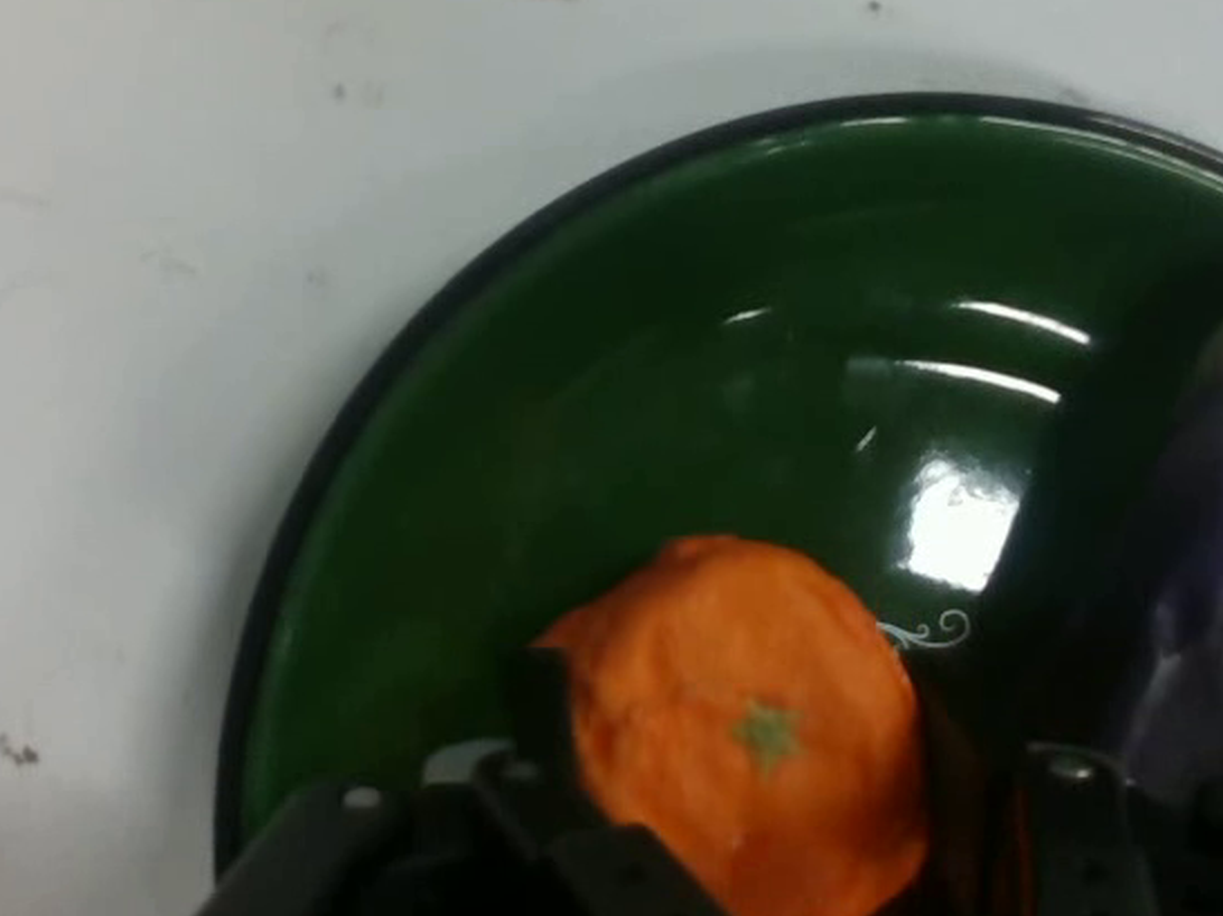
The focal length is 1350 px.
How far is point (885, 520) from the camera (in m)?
0.233
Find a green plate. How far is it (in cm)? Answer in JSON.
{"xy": [883, 334], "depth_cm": 23.6}
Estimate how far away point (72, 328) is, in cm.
23.7
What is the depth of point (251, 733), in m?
0.200
